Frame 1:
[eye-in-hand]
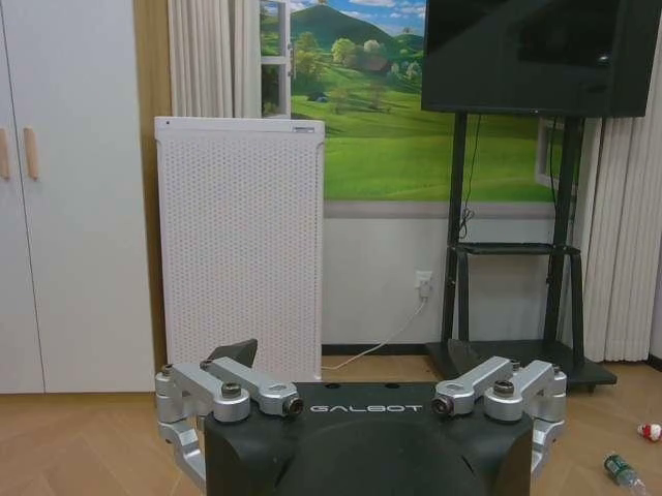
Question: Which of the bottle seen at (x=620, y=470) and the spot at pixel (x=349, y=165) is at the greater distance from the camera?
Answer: The spot at pixel (x=349, y=165)

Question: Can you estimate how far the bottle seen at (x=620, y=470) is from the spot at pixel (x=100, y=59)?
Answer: Approximately 6.7 ft

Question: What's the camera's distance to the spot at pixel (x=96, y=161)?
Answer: Approximately 4.5 ft

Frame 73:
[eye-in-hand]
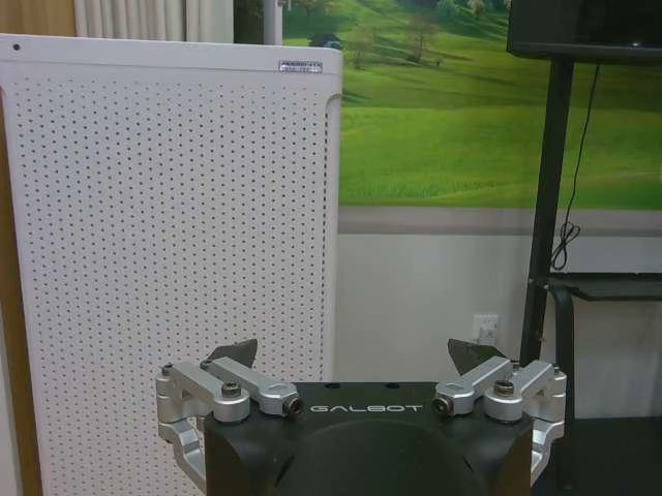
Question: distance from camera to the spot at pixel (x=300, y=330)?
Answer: Approximately 2.4 ft

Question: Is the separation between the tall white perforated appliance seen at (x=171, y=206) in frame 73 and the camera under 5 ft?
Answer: Yes

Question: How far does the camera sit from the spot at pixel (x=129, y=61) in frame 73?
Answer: Approximately 2.1 ft

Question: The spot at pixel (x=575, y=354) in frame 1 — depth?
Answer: Approximately 5.8 ft

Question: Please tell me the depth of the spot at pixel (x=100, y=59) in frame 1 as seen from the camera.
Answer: Approximately 4.3 ft

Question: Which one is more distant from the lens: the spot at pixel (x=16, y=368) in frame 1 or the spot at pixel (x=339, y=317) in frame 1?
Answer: The spot at pixel (x=339, y=317) in frame 1

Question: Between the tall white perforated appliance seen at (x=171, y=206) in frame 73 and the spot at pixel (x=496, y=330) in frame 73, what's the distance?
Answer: Approximately 3.5 ft

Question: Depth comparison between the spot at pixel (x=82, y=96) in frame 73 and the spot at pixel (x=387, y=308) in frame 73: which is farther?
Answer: The spot at pixel (x=387, y=308) in frame 73

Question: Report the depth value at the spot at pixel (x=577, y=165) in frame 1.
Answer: Approximately 6.3 ft

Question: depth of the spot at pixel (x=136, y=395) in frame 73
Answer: Approximately 2.4 ft

